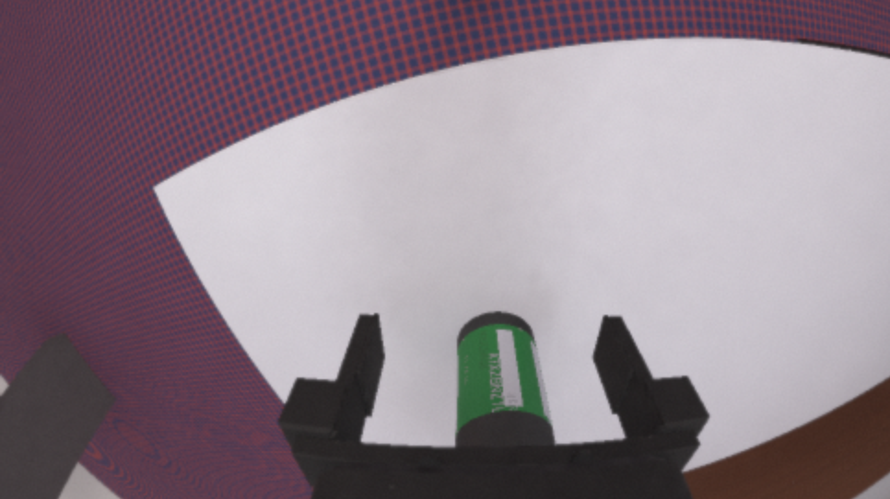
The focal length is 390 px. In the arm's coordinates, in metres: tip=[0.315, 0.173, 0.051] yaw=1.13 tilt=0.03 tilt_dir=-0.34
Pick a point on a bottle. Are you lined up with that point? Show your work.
Bottle: pixel (500, 385)
Spot straight below the gripper: (479, 201)
Error right in the image ≈ 0.013 m
Error up in the image ≈ -0.086 m
Image right, in the arm's axes = (cos(yaw), sin(yaw)) = (cos(1.13), sin(1.13)) = (0.427, 0.904)
Image up, in the arm's axes = (-sin(yaw), cos(yaw)) = (-0.904, 0.427)
Move = error right × image right + error up × image up = 0.013 × (0.427, 0.904) + (-0.086) × (-0.904, 0.427) = (0.083, -0.025) m
Target = tip + move = (0.315, 0.173) + (0.083, -0.025) = (0.398, 0.148) m
Length of the move = √(0.083² + (-0.025)²) = 0.087 m
Lined up (within 0.02 m)? 0.087 ≥ 0.02, so no
